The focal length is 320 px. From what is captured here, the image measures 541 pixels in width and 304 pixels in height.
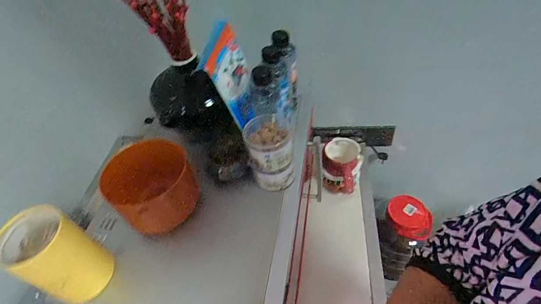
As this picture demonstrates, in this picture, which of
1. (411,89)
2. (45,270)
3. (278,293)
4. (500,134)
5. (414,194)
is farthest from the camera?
(414,194)

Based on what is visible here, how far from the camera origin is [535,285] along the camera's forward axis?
212 mm

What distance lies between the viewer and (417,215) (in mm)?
1046

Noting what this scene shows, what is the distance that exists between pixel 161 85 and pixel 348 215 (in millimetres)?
559

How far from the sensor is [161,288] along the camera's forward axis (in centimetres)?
58.3

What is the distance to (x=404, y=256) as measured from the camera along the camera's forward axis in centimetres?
104.9

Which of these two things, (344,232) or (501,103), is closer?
(344,232)

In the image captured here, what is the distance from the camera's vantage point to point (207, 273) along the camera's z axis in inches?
24.01

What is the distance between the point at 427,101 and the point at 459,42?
0.219 metres

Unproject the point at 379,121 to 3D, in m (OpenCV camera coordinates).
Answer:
(0.324, -0.092, 0.938)

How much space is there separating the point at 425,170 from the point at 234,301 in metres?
0.827

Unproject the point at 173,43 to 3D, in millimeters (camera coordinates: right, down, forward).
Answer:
(-160, -179, 521)

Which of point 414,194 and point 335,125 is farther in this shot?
point 414,194

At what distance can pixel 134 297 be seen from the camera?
1.840ft

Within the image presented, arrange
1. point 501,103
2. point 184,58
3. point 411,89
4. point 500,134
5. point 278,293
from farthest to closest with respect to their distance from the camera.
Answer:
point 500,134
point 501,103
point 411,89
point 278,293
point 184,58

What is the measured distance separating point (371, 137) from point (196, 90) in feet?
2.095

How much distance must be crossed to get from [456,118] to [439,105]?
98mm

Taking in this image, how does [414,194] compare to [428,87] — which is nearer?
[428,87]

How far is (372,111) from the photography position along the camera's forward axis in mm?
894

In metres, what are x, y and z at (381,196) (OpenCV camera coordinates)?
(0.422, 0.171, 1.205)

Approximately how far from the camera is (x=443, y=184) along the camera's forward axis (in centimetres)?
115.9

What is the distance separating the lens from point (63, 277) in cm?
40.9

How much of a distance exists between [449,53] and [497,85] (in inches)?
10.05
